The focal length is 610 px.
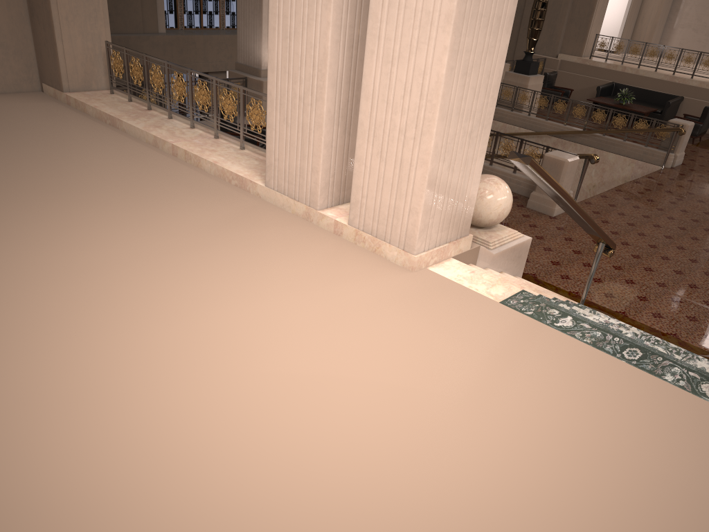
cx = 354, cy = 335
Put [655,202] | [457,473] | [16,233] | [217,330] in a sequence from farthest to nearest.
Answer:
[655,202] → [16,233] → [217,330] → [457,473]

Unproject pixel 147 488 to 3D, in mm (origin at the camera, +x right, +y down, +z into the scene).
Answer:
(-861, 636, 2542)

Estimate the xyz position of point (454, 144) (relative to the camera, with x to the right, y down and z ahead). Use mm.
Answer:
(698, -1335, 4253)

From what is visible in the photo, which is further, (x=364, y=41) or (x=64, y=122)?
(x=64, y=122)

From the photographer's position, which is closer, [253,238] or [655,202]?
[253,238]

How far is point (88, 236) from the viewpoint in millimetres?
4521

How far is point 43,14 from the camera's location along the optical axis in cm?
737

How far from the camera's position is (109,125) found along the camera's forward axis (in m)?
7.06

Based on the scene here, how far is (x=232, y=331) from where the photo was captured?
3622mm

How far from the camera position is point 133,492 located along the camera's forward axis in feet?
8.25

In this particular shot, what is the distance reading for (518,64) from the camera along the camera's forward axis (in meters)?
14.0

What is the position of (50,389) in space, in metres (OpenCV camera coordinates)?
(-1.50, 0.26, 3.01)

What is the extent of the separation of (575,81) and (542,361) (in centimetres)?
1588

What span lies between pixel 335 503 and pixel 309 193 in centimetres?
316

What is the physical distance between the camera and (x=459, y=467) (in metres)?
2.83

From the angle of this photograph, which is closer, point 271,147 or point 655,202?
point 271,147

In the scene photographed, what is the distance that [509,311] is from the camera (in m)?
4.17

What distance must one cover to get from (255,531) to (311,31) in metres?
3.66

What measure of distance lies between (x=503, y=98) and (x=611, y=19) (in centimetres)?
837

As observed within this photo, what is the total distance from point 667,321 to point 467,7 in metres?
4.14

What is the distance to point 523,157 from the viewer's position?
3.78 meters

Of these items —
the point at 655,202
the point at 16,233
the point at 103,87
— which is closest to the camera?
the point at 16,233

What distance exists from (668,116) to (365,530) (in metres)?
16.0
